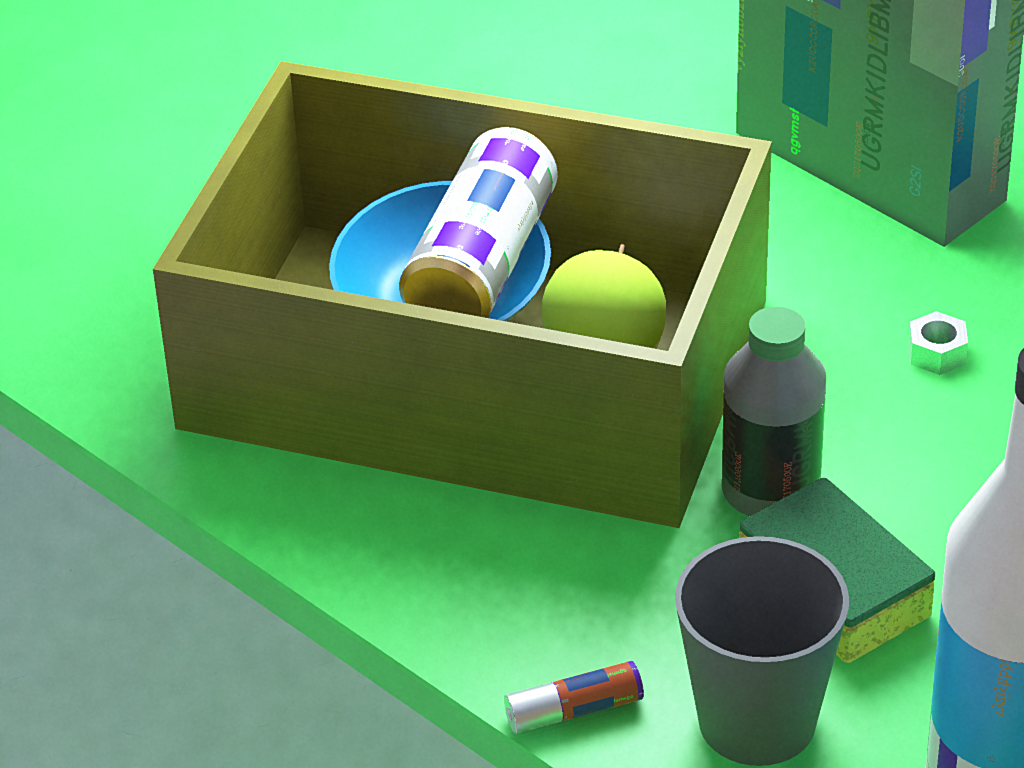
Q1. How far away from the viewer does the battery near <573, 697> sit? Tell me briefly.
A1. About 156 cm from the camera.

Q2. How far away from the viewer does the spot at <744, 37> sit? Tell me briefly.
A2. About 188 cm from the camera.

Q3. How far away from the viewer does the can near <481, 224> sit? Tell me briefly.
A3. About 167 cm from the camera.

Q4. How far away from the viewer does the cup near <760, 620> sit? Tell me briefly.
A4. About 156 cm from the camera.

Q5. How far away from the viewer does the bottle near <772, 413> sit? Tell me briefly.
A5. About 162 cm from the camera.

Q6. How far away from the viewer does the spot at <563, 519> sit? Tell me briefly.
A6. About 168 cm from the camera.

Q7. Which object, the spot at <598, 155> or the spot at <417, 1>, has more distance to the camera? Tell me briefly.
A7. That would be the spot at <417, 1>.

